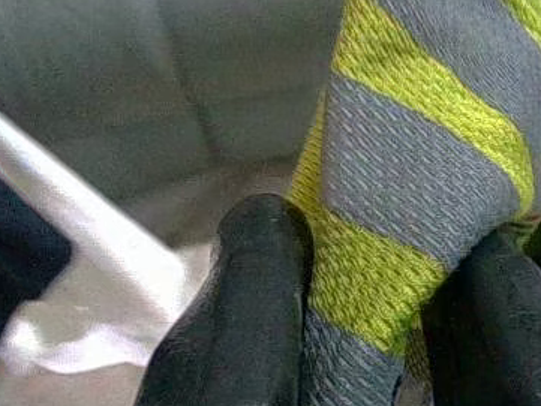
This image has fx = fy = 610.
How much farther the surface at (177, 57) is than the surface at (505, 328) from the camera: 59 centimeters.
The camera's distance to the surface at (280, 331) comes out to 6 centimeters.
From the surface at (370, 235) to the surface at (334, 107) it is 2 centimeters.
Seen from the camera, the surface at (385, 182) lies at a depth of 7 centimeters.
In camera coordinates, the surface at (334, 107) has a depth of 8 centimeters.
The z-distance from the camera to the surface at (370, 235) is 7 centimeters.
The surface at (396, 41) and the surface at (385, 182) sit about 2 centimeters from each other.
distance from the surface at (505, 328) to the surface at (177, 57) is roughly 62 centimeters
